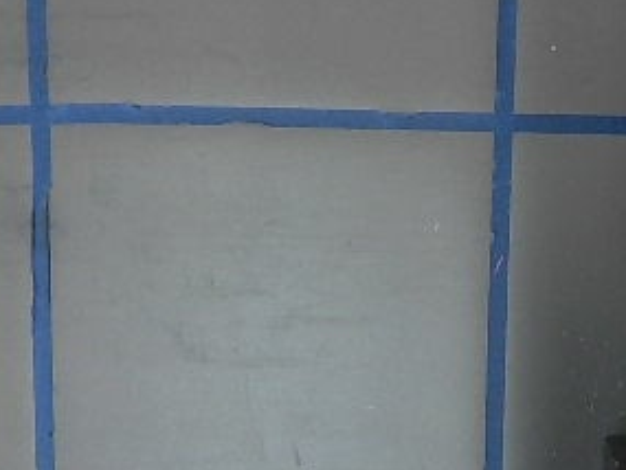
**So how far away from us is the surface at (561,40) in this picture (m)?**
0.513

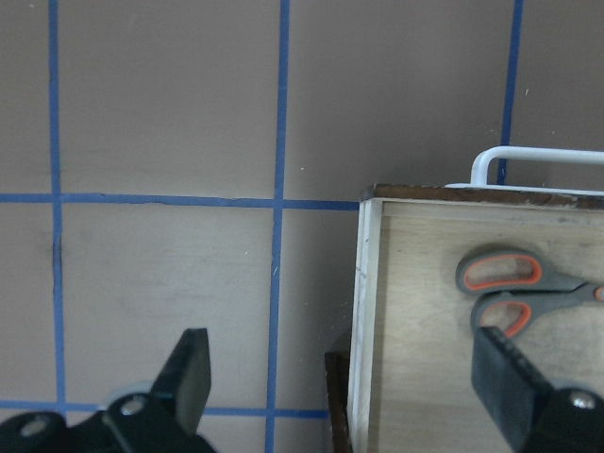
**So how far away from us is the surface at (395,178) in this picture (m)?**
0.474

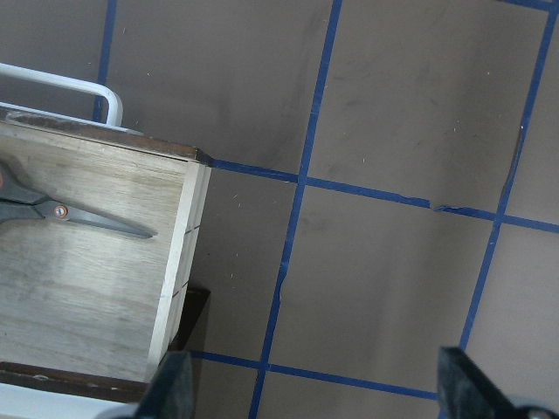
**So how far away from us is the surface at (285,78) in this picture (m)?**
0.455

